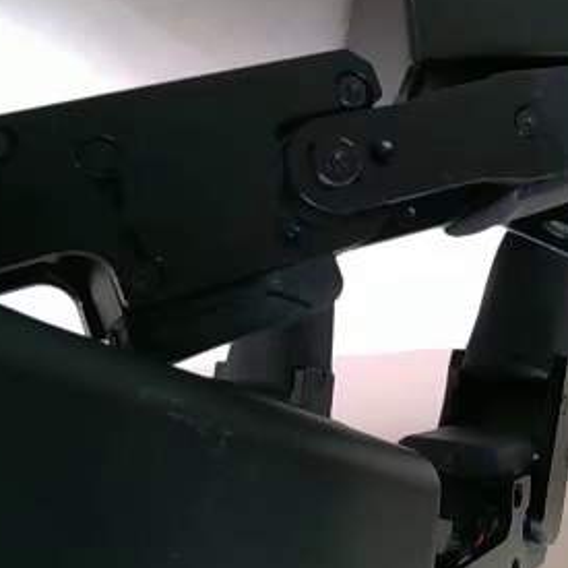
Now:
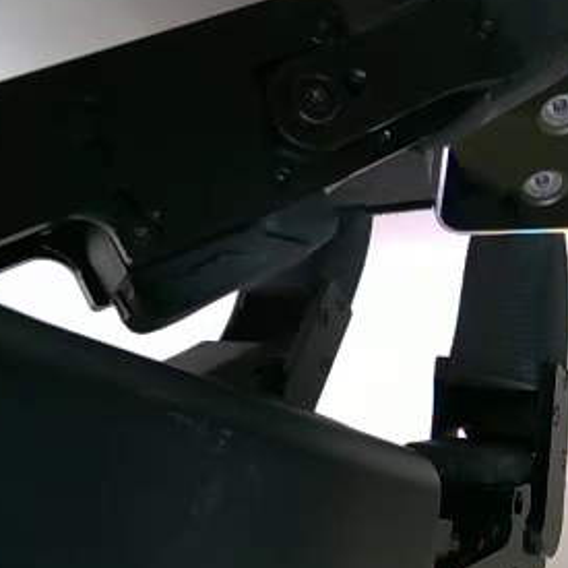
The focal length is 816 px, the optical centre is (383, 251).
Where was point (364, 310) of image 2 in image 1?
hidden
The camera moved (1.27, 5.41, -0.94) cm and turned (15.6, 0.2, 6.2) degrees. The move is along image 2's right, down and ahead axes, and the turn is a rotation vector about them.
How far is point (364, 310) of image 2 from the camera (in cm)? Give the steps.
Match in image 1: hidden, so can't triangulate
Depth: about 33.7 cm
